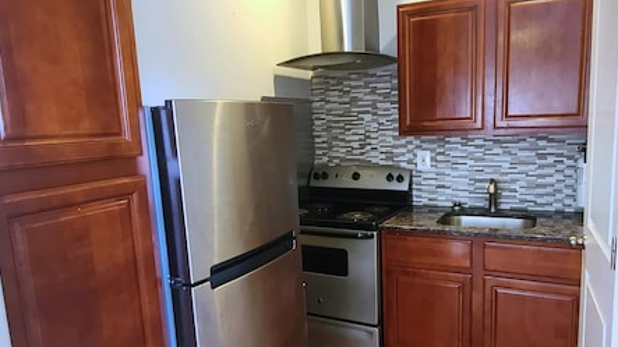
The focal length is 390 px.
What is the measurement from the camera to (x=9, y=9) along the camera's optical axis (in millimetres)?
773

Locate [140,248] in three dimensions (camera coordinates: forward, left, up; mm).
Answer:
(1146, 504, -221)

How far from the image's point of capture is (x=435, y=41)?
7.16ft

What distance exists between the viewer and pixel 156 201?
1292mm

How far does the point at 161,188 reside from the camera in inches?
51.2

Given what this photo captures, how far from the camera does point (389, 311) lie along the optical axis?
235 cm

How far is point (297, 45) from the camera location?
268 cm

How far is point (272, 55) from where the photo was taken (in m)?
2.41

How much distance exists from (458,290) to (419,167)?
32.2 inches

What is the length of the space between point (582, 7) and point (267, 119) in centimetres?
161

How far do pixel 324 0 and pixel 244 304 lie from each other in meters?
1.82

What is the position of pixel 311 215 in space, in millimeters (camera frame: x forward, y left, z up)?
(2453, -10, -254)

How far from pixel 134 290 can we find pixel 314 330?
5.20 ft

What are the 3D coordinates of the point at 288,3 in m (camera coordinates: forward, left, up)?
(2.52, 0.15, 1.14)

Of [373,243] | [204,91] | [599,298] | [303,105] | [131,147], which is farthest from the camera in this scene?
[303,105]

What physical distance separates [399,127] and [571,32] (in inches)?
37.3

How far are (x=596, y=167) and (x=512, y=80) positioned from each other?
76 cm

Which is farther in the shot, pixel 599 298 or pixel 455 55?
pixel 455 55

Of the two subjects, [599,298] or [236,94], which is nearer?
[599,298]

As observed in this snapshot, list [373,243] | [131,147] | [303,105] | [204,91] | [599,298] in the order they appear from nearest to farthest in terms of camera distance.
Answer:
[131,147] < [599,298] < [204,91] < [373,243] < [303,105]

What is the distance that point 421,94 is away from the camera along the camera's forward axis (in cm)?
227

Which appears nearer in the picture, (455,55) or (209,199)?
(209,199)

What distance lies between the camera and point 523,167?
2402 mm
